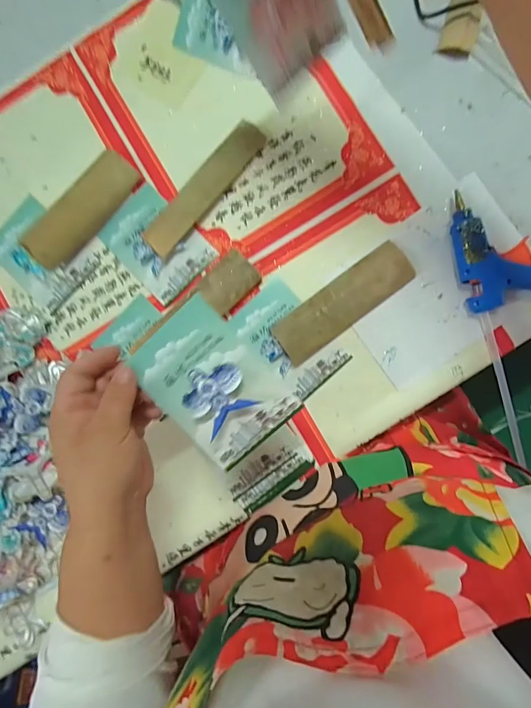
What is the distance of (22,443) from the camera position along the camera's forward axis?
0.404 m

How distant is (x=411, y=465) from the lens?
34.1 cm

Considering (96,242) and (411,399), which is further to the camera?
(96,242)

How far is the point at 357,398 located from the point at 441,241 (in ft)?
0.628

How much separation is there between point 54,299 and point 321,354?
32.1 cm

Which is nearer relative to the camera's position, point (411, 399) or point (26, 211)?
point (411, 399)

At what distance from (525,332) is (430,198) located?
0.567 ft

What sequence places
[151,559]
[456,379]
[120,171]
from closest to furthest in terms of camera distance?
[151,559], [456,379], [120,171]

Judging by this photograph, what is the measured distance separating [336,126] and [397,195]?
10.4 cm

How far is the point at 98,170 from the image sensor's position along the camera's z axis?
0.435 metres

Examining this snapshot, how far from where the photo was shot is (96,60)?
448 mm

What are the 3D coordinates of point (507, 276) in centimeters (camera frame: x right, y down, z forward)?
(23.7, -7.6, 36.7)

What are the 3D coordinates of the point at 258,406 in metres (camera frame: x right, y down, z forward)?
(-0.005, 0.043, 0.301)

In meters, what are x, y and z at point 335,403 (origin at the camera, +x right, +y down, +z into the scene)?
(0.076, 0.054, 0.405)

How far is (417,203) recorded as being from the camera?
40.7cm

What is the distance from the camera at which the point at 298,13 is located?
307 millimetres

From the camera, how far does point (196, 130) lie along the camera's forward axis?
1.437ft

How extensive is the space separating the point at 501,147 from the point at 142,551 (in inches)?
20.31

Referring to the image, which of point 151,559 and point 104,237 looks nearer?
point 151,559

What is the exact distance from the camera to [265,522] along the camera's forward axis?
356 mm

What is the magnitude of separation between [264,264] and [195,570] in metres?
0.380

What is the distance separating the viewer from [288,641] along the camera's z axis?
0.190 meters

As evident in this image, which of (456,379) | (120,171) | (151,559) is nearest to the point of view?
(151,559)
